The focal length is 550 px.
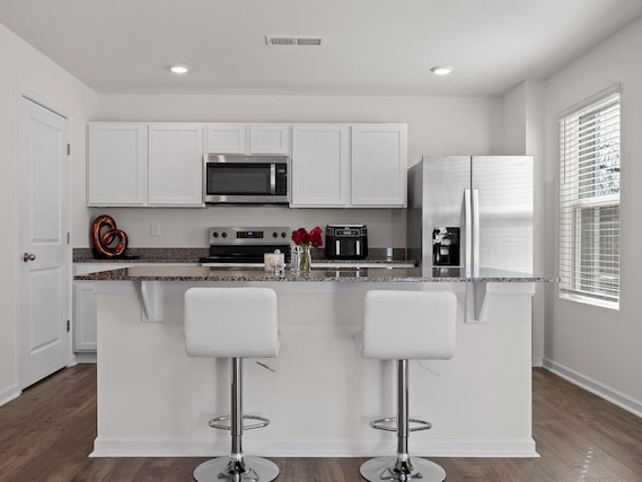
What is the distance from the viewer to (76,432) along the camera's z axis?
3.01m

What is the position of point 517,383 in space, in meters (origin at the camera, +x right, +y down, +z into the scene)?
(0.97, 0.70, 2.71)

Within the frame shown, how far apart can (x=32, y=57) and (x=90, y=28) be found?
0.67 meters

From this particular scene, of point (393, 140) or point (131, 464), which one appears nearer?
point (131, 464)

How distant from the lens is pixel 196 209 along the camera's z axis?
5307mm

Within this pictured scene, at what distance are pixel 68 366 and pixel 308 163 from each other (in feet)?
8.80

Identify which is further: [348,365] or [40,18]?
[40,18]

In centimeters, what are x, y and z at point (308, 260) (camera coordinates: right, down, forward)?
(-6, 10, 283)

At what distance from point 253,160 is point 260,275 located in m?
2.62

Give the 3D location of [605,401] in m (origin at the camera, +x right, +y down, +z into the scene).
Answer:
(1.89, 1.07, 3.65)

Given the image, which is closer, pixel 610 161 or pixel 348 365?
pixel 348 365

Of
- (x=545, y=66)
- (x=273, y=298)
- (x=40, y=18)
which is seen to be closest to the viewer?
(x=273, y=298)

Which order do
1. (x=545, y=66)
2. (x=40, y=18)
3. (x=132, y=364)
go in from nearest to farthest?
(x=132, y=364) < (x=40, y=18) < (x=545, y=66)

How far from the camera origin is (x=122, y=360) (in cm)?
270

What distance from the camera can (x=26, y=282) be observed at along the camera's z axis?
3845 mm

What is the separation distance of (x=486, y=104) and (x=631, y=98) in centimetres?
195

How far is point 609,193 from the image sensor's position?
3815mm

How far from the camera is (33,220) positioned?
13.0 ft

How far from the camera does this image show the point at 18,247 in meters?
3.71

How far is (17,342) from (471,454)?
299 centimetres

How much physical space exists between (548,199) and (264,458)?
326 cm

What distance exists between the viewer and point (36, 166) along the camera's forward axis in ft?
13.1

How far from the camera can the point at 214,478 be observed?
2.40 m
